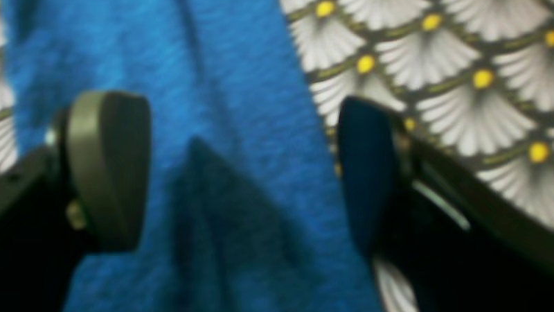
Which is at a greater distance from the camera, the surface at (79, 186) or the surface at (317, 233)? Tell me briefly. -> The surface at (317, 233), by depth.
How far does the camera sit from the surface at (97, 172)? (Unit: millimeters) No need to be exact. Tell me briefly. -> The depth is 74 mm.
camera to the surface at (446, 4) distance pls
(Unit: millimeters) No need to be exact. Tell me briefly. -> Looks like 140 mm.
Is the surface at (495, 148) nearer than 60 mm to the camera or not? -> no
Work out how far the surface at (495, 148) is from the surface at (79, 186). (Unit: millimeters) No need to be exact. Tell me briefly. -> ~122 mm
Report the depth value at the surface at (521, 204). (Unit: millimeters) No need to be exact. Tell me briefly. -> Approximately 122 mm.
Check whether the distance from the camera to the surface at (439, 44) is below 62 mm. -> no
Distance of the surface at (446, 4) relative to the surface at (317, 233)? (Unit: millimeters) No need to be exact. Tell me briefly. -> Just about 94 mm.
